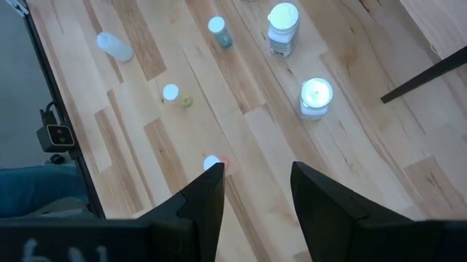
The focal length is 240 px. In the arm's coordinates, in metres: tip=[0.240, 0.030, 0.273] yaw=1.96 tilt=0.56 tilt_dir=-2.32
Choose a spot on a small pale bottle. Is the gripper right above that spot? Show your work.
Small pale bottle: at (317, 89)
Going straight down, the gripper lands at: (288, 169)
Error right in the picture: about 0.043 m
Error up in the picture: about 0.101 m
Picture right, in the arm's axes = (cos(yaw), sin(yaw)) = (cos(1.96), sin(1.96)) = (-0.379, 0.925)
Picture up, in the arm's axes = (-sin(yaw), cos(yaw)) = (-0.925, -0.379)
Move = error right * picture right + error up * picture up = 0.043 * (-0.379, 0.925) + 0.101 * (-0.925, -0.379) = (-0.110, 0.001) m
New position = tip + move = (0.240, 0.030) + (-0.110, 0.001) = (0.130, 0.031) m
Distance to move = sqrt((-0.110)^2 + 0.001^2) = 0.110 m
Lined up (within 0.02 m)? 0.110 >= 0.02, so no
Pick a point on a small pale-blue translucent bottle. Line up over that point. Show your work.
Small pale-blue translucent bottle: at (216, 25)
Going straight down, the gripper lands at: (288, 169)
Error right in the picture: about -0.099 m
Error up in the picture: about 0.220 m
Picture right, in the arm's axes = (cos(yaw), sin(yaw)) = (cos(1.96), sin(1.96)) = (-0.379, 0.925)
Picture up, in the arm's axes = (-sin(yaw), cos(yaw)) = (-0.925, -0.379)
Move = error right * picture right + error up * picture up = -0.099 * (-0.379, 0.925) + 0.220 * (-0.925, -0.379) = (-0.166, -0.175) m
New position = tip + move = (0.240, 0.030) + (-0.166, -0.175) = (0.074, -0.145) m
Distance to move = sqrt((-0.166)^2 + (-0.175)^2) = 0.241 m
Lined up before the move (within 0.02 m)? 0.241 >= 0.02, so no
